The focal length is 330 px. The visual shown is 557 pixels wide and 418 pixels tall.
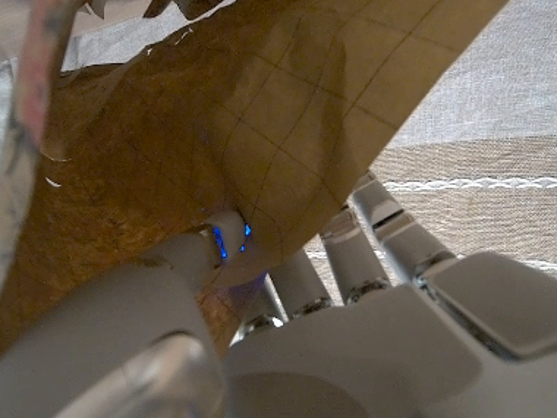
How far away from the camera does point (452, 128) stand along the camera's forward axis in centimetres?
43.0

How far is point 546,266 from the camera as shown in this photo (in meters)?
0.440

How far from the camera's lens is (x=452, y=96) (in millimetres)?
418

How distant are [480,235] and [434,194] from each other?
82 mm

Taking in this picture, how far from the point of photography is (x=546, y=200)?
41.6 cm

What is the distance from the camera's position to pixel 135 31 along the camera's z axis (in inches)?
22.11

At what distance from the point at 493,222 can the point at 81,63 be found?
2.451 ft

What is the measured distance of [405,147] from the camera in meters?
0.459

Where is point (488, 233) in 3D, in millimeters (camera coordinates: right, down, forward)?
(290, 33, 455)

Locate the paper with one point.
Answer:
(252, 87)

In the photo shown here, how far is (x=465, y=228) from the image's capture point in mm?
464

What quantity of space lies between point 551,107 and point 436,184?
14.1cm

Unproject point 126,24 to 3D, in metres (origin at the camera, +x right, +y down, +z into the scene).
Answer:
(-0.258, -0.287, 0.565)

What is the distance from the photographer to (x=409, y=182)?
473 mm
